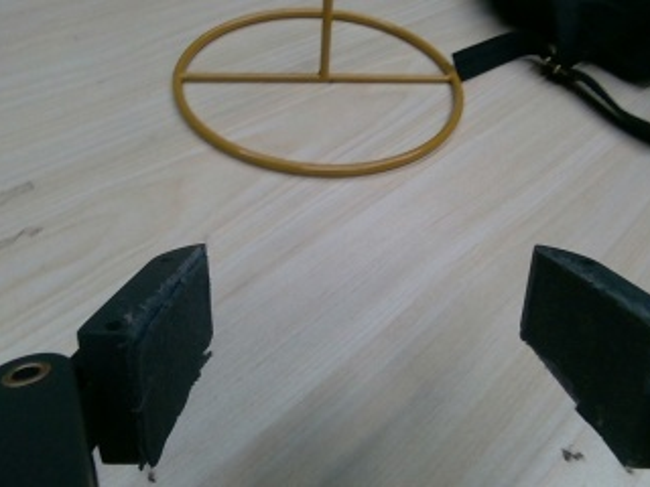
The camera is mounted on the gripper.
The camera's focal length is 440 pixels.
Tell me how far into the scene the spot at (x=169, y=412) sits, measured from the camera. [m] Format: JSON
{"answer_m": 0.077}

I want to know how far the spot at (x=189, y=427) is from the spot at (x=41, y=92). [m] Format: JSON
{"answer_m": 0.199}

How far does the camera sit from the spot at (x=189, y=427) (m)? Format: JSON
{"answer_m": 0.135}

Estimate the distance between the camera and the spot at (x=41, y=92). [m] Format: JSON
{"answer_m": 0.232}

What distance separates the spot at (x=291, y=153) from the spot at (x=143, y=293) (m)? Format: JSON
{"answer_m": 0.148}

Let me know the depth of the spot at (x=143, y=293). [m] Format: JSON
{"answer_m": 0.075}

The spot at (x=362, y=167) from the spot at (x=169, y=412), distance (m)? Format: JSON
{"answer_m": 0.152}

